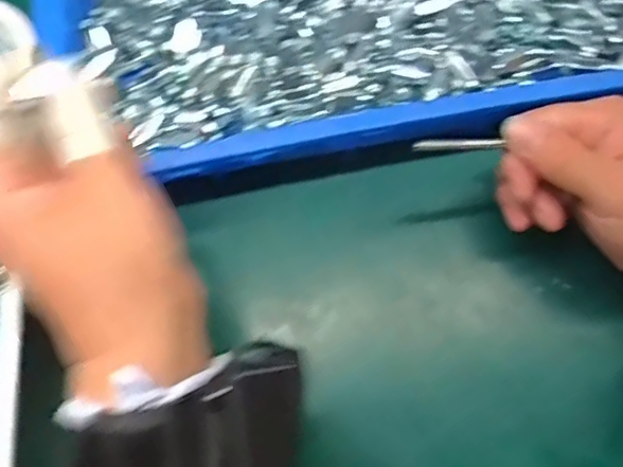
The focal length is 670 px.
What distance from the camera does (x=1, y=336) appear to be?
346 mm

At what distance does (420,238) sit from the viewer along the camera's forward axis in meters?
0.41

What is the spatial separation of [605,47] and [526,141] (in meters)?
0.11

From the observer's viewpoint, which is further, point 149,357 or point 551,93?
point 551,93

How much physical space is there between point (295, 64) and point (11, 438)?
0.26 meters

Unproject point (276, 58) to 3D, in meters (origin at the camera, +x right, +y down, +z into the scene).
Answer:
(-0.022, -0.115, 0.432)

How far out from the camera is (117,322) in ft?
0.87

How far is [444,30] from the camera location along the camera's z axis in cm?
41.3

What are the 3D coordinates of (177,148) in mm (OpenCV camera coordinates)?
(-79, -53, 405)

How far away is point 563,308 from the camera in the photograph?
0.39 meters

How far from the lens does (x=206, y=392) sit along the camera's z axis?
10.80 inches

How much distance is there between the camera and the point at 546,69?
39.4 centimetres

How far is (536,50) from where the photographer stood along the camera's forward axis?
1.297ft

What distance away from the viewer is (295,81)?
42.6cm

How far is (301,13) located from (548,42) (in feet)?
0.52

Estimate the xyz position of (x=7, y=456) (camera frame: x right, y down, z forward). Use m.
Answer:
(-0.142, 0.103, 0.333)

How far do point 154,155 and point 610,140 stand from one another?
0.25 metres

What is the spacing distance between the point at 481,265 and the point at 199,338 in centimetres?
18.0

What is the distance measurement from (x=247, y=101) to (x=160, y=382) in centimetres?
20.7
